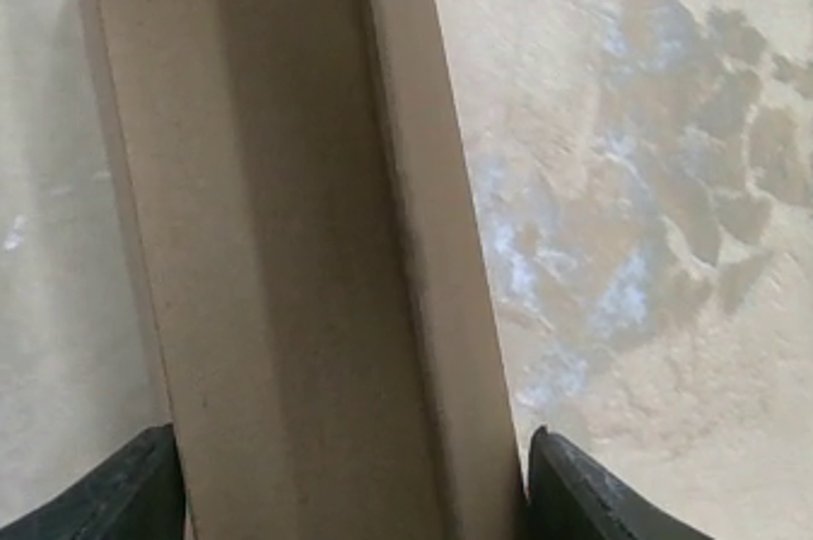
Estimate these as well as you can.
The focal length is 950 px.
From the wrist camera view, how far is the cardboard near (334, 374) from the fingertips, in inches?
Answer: 0.7
